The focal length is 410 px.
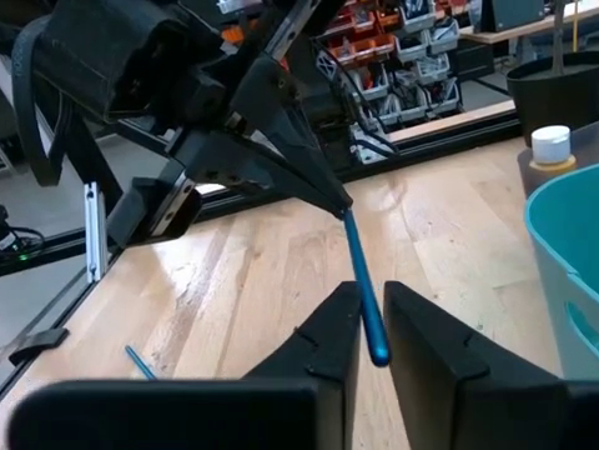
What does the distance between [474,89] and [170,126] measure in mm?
3725

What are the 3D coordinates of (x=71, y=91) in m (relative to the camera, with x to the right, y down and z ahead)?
(-0.089, -0.052, 0.166)

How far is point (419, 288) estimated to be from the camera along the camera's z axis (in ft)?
1.137

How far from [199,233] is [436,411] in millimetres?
566

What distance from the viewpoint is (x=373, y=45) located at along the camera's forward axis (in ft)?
6.563

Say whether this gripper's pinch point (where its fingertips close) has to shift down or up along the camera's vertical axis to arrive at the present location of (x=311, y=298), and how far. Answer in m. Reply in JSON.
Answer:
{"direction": "down", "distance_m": 0.050}

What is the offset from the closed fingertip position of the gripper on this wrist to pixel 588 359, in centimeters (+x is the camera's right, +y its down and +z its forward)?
(10.7, 3.9, 5.7)

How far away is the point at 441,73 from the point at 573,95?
1.707 meters

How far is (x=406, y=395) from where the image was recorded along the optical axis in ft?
0.274

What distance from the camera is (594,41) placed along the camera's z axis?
10.773 ft

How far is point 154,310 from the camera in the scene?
17.88 inches

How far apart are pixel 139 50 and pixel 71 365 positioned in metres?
0.361

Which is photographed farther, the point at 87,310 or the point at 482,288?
the point at 87,310

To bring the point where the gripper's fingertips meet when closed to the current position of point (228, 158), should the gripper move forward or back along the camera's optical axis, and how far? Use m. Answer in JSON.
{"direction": "forward", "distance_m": 0.097}

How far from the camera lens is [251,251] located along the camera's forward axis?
50.5 cm

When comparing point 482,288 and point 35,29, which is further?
point 482,288

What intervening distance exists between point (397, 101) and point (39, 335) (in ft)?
6.515

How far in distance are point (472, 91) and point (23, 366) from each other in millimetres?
3667

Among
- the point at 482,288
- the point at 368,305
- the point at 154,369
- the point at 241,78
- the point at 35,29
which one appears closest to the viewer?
the point at 368,305

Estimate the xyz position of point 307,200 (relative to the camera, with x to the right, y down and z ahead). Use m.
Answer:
(0.004, -0.012, 0.205)

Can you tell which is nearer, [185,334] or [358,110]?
[185,334]

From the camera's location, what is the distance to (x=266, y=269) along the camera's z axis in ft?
1.498

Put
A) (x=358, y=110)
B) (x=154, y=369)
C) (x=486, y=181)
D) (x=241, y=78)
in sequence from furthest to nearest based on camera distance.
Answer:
(x=358, y=110), (x=486, y=181), (x=154, y=369), (x=241, y=78)

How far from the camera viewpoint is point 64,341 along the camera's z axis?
0.456 metres

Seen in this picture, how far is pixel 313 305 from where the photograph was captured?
373 millimetres

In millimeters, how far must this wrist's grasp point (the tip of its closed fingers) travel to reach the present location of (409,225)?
349

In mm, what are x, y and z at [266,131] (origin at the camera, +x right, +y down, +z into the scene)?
(-16, -45, 200)
